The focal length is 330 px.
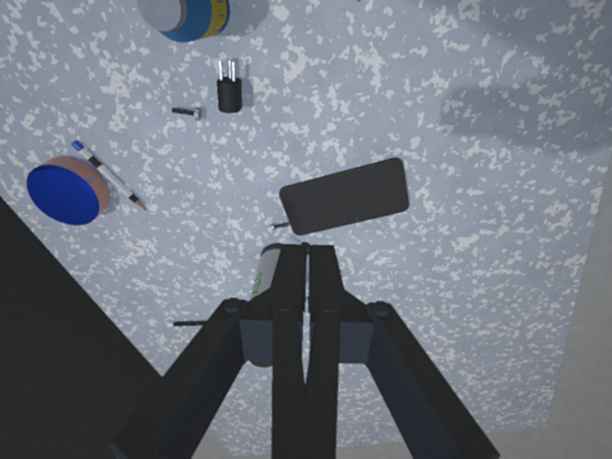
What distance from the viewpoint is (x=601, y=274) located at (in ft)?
4.67

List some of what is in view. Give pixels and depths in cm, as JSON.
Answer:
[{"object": "can", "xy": [68, 190], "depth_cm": 39.6}, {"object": "bolt", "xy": [194, 113], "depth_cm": 36.1}, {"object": "phone", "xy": [346, 197], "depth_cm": 42.0}, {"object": "bottle", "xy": [185, 17], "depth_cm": 24.0}, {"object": "charger", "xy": [229, 90], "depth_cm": 32.8}, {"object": "pencil", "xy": [107, 173], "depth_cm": 41.2}]

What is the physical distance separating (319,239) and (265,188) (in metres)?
0.11

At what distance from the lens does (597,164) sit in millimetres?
394

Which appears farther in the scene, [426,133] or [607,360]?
[607,360]

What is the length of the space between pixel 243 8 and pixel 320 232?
275 millimetres

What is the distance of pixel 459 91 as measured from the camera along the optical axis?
353mm

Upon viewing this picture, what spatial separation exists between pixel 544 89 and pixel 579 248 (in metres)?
0.25

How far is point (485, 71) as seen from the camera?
341 mm

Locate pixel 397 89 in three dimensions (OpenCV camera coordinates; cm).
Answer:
(9.9, -15.1, 35.4)

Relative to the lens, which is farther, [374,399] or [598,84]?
[374,399]

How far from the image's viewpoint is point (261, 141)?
39.0 cm

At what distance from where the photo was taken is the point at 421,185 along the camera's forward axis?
0.42 m

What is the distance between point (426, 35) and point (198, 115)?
0.825 feet

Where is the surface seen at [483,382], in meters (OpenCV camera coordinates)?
(0.352, 0.303, 0.650)

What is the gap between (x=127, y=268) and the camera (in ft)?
1.67

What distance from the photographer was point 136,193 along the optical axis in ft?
1.43

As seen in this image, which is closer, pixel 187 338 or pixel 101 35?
pixel 101 35
